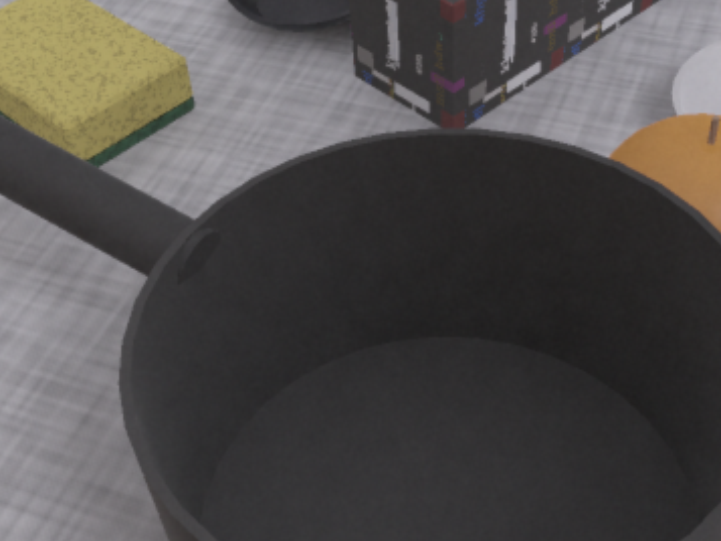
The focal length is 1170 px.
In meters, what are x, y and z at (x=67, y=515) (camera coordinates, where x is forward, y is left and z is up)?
(0.385, 0.097, -0.081)

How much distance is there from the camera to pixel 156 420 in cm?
32.8

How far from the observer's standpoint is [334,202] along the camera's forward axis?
37.4 centimetres

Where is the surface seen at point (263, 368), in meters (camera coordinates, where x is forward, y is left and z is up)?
(0.399, 0.033, -0.033)

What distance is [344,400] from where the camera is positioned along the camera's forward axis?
0.408 m

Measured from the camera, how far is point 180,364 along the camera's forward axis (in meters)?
0.349

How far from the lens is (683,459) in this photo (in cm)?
37.5

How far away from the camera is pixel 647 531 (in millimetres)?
363

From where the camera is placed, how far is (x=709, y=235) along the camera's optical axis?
325 millimetres

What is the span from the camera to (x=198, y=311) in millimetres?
354

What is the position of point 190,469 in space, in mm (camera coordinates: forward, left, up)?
(365, 53, -62)

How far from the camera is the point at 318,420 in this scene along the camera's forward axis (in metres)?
0.402
